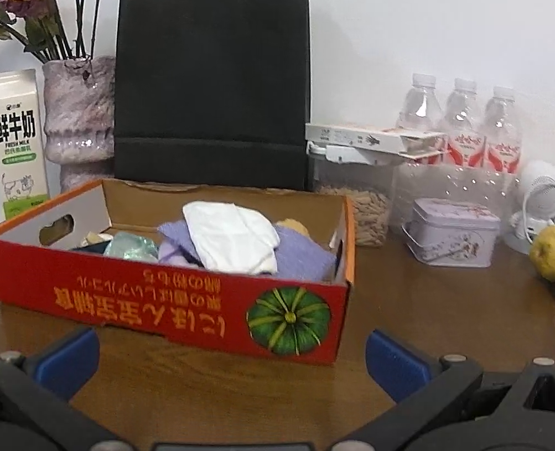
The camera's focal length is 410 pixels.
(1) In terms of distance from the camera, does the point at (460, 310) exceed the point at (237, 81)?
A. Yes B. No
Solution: B.
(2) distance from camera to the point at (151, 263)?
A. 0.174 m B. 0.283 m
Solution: B.
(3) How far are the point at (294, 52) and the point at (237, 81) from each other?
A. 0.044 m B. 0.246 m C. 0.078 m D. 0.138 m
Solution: C.
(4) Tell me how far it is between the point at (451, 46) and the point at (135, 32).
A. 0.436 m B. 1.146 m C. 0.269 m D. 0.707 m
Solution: A.
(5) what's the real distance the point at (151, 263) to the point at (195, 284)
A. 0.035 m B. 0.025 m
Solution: A.
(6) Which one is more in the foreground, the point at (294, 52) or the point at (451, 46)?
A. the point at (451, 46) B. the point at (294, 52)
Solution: B.
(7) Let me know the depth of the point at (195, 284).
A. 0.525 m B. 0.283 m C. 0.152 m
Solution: B.
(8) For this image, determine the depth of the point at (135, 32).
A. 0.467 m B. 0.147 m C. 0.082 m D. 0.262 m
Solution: A.
